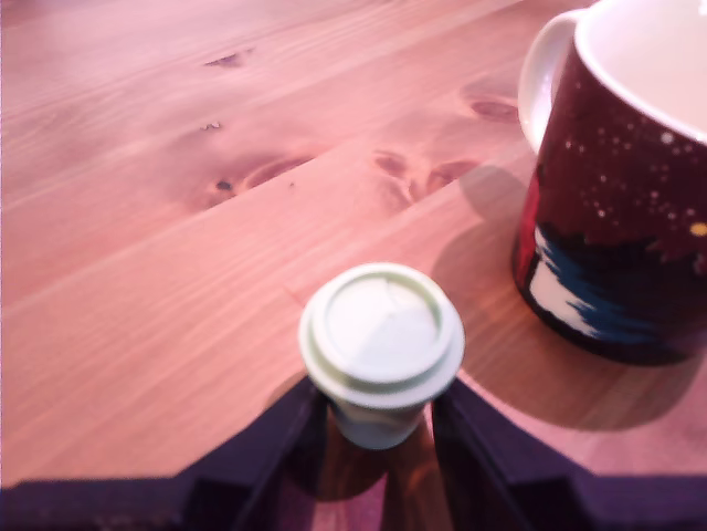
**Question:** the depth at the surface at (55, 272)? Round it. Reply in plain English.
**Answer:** 17 cm, roughly.

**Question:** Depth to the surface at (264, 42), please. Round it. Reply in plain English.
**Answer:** That's 27 cm.

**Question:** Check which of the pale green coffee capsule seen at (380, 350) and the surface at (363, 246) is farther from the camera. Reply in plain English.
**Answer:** The surface at (363, 246), by depth.

